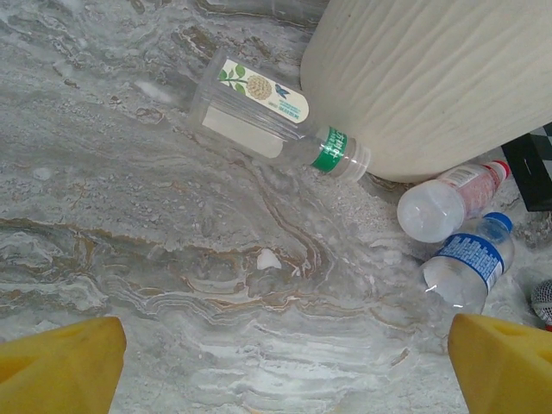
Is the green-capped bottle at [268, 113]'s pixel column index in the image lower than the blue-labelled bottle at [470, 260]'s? Yes
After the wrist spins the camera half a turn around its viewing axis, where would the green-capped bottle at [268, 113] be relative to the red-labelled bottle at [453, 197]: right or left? Right
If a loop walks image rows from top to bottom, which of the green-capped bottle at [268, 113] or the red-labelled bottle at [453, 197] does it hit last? The red-labelled bottle
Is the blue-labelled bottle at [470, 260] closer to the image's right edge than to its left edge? Yes
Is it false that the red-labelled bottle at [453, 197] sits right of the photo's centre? No
